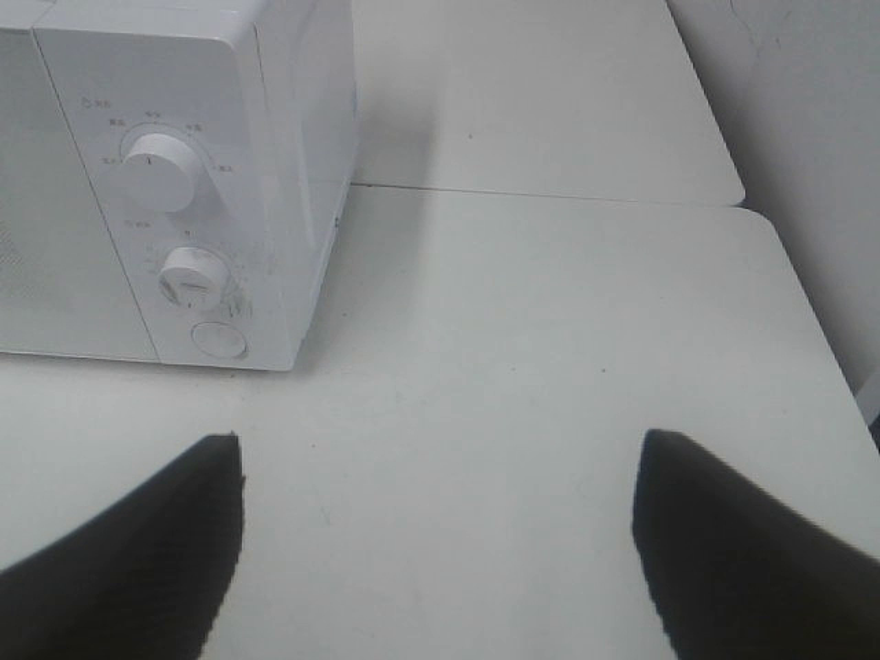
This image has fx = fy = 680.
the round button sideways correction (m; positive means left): 0.140
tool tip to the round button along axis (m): 0.319
